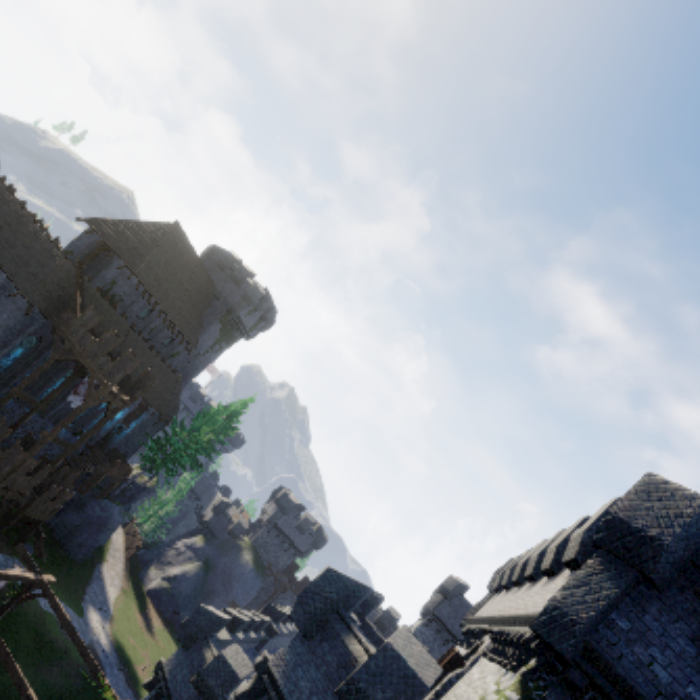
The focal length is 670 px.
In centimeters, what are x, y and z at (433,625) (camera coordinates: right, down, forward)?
(656, 2363, 6047)

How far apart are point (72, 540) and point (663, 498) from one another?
51336mm

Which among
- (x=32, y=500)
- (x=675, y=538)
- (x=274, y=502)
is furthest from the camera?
(x=274, y=502)

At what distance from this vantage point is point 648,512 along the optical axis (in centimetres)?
1379

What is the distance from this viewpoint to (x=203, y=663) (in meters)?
28.9

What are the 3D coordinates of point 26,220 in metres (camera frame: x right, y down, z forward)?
(-21.02, -8.39, 40.10)

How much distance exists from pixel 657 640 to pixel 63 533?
51.2 meters

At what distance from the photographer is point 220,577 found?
7004 cm

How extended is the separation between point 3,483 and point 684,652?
33278 mm

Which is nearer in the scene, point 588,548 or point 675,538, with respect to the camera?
point 675,538

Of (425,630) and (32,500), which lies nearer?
(32,500)

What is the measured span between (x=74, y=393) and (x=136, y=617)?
29573 millimetres

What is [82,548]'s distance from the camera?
54631mm

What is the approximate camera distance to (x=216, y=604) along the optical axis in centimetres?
6864

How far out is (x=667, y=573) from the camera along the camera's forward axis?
13.3 meters

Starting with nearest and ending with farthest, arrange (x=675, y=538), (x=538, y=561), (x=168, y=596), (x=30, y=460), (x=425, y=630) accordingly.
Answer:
(x=675, y=538), (x=538, y=561), (x=30, y=460), (x=425, y=630), (x=168, y=596)

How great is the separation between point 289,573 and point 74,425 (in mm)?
37197

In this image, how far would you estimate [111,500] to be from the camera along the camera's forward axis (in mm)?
55333

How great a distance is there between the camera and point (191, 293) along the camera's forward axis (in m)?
57.3

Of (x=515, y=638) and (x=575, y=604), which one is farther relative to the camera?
(x=515, y=638)

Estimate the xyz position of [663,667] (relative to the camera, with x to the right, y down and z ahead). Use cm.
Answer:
(525, 548, 1292)

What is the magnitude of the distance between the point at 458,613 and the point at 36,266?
45.1m

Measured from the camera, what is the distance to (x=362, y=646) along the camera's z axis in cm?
1782
